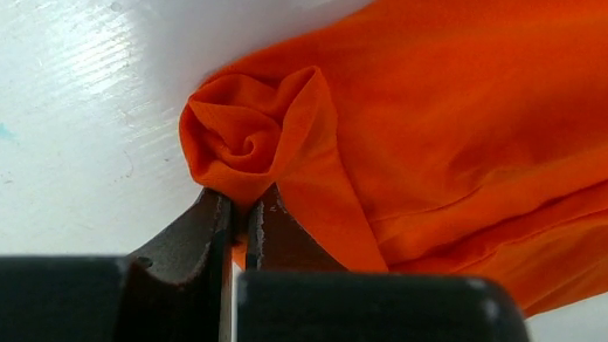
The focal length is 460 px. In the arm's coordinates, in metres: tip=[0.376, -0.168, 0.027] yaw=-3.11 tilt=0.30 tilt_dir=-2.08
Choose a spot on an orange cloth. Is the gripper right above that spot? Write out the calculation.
Orange cloth: pixel (451, 130)
Where the gripper would land: (243, 148)
Offset right in the picture: about 0.077 m
Offset up in the picture: about 0.002 m
Picture right, in the arm's axes = (cos(yaw), sin(yaw)) = (cos(-3.11), sin(-3.11)) = (-1.000, -0.032)
Picture up, in the arm's axes = (-sin(yaw), cos(yaw)) = (0.032, -1.000)
Move = offset right * picture right + offset up * picture up = 0.077 * (-1.000, -0.032) + 0.002 * (0.032, -1.000) = (-0.077, -0.004) m
Goal = tip + move = (0.376, -0.168) + (-0.077, -0.004) = (0.299, -0.172) m
Length of the move = sqrt((-0.077)^2 + (-0.004)^2) = 0.077 m
Lined up (within 0.02 m)? 0.077 >= 0.02, so no
